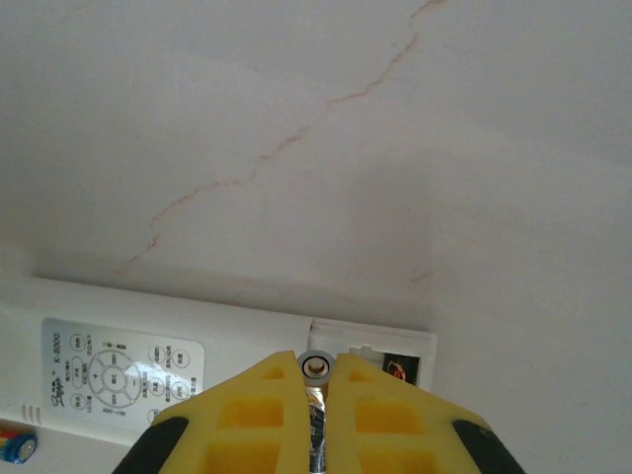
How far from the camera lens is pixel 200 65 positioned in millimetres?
130

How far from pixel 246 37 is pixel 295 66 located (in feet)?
0.064

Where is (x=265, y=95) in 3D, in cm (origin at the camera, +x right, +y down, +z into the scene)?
(-1.6, -4.6, 12.7)

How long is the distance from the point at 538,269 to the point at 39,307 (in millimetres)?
166

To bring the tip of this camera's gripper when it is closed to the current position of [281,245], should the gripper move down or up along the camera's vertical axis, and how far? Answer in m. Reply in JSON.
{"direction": "up", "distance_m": 0.031}

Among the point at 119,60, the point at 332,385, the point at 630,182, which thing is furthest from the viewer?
the point at 119,60

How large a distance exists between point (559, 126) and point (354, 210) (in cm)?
6.5

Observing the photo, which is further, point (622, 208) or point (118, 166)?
point (118, 166)

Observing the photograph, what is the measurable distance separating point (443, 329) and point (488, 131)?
6.3cm

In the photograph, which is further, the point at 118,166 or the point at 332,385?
the point at 118,166

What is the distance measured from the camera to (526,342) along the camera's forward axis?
0.121 m

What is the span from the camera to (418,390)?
0.073m

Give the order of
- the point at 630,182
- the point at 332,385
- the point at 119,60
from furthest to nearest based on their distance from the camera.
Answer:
the point at 119,60
the point at 630,182
the point at 332,385

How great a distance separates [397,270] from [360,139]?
0.043 m

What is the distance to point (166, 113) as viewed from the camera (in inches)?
5.27

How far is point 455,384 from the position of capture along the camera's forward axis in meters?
0.127

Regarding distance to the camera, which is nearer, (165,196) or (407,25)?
(407,25)

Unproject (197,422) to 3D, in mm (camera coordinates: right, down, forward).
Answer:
(-19, 30, 62)

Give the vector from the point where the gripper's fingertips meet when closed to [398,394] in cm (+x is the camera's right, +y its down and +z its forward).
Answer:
(1.4, -0.5, -2.3)

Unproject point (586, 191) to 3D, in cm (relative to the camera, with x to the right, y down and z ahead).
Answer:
(8.0, -1.4, 11.3)

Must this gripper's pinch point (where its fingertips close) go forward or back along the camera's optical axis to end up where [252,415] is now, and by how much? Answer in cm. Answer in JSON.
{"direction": "back", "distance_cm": 2.3}

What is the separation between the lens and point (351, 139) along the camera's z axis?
12.4cm

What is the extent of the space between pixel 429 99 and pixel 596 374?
9.9cm

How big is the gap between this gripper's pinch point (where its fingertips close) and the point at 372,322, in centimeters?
4.0

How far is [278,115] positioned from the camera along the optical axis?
127 mm

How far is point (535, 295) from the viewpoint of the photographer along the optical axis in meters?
0.119

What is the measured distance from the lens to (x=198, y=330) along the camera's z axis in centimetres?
12.4
